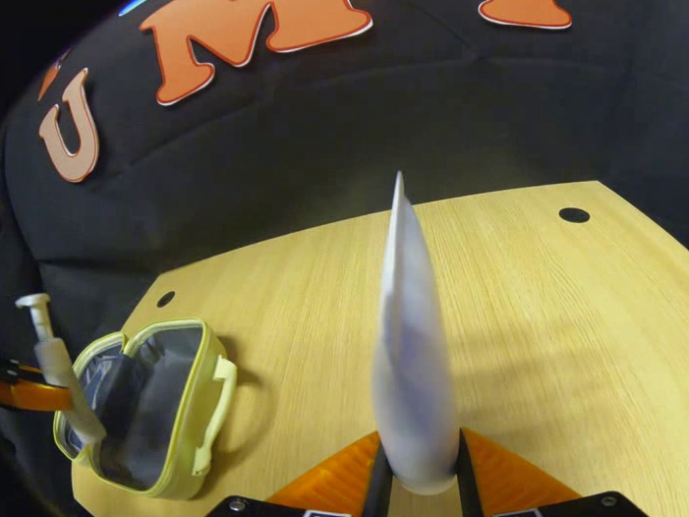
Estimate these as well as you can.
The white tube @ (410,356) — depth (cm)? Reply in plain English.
Looking through the camera, the white tube @ (410,356) is about 10.1 cm away.
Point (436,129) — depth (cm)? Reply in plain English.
Looking through the camera, point (436,129) is about 46.3 cm away.
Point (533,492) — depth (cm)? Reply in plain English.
Looking through the camera, point (533,492) is about 6.0 cm away.
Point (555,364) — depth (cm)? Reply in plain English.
Looking through the camera, point (555,364) is about 23.8 cm away.
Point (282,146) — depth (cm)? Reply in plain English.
Looking through the camera, point (282,146) is about 50.2 cm away.
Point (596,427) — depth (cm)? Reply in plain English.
Looking through the camera, point (596,427) is about 16.7 cm away.
